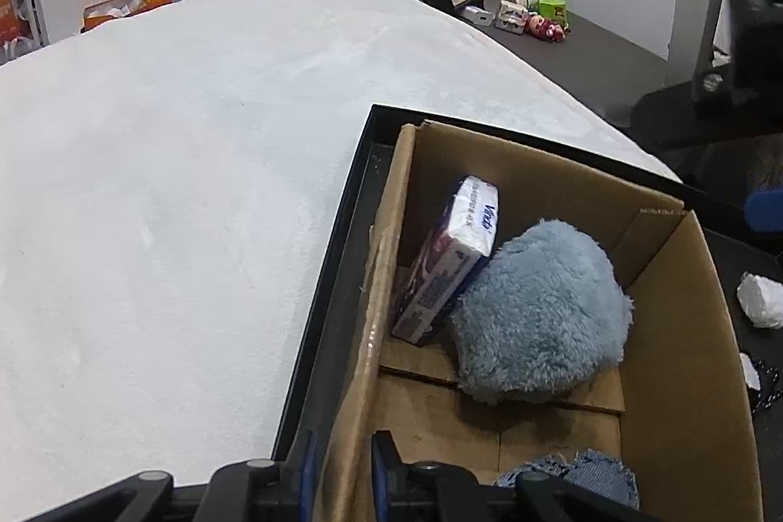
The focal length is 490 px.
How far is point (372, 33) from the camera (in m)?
0.467
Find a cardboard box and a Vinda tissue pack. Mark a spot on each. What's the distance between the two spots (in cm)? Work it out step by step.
Cardboard box: at (676, 346), depth ≈ 19.3 cm
Vinda tissue pack: at (448, 260), depth ≈ 19.4 cm
Gap across the image ≈ 11.9 cm
Depth gap = 19.4 − 19.3 = 0.1 cm
Distance = √(gap across the image² + depth gap²) = √(11.9² + 0.1²) = 11.9 cm
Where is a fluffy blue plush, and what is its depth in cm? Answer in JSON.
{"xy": [540, 319], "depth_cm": 17.5}
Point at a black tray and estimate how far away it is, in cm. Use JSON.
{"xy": [324, 294], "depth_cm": 24.9}
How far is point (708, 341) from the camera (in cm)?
17.0
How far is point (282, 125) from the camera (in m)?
0.357
